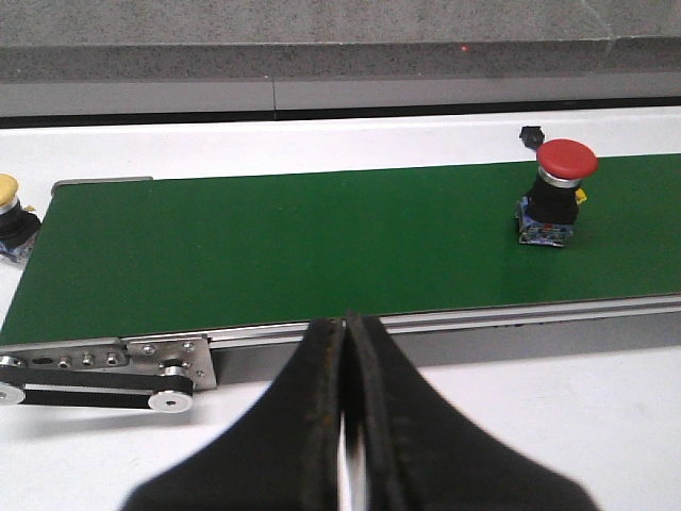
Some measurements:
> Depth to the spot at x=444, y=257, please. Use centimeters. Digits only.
37.9
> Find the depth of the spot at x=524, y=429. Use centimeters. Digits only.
36.5
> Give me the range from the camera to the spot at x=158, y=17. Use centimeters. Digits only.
56.2
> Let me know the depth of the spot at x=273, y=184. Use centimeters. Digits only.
42.9
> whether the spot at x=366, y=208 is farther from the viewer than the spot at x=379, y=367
yes
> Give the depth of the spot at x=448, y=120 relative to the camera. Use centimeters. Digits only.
61.9
